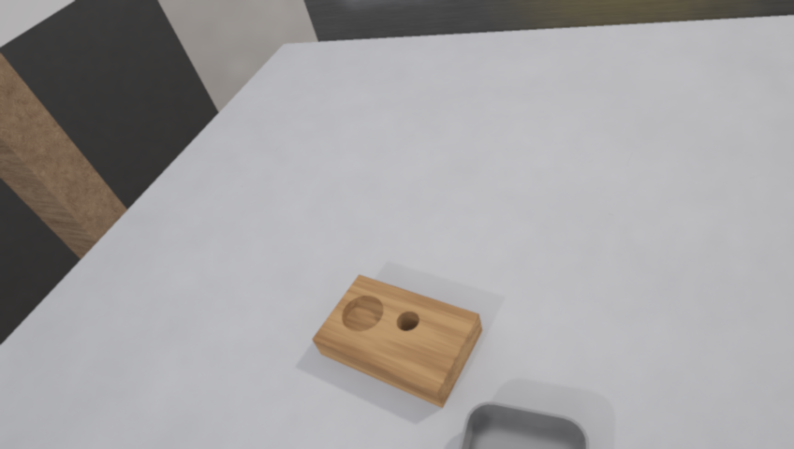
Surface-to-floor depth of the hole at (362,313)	0.8 cm
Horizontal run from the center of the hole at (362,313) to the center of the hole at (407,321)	3.1 cm
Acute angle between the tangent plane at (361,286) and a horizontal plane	0°
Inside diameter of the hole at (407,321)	1.5 cm
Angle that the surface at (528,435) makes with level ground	0°
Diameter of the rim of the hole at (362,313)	2.8 cm
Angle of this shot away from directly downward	47°
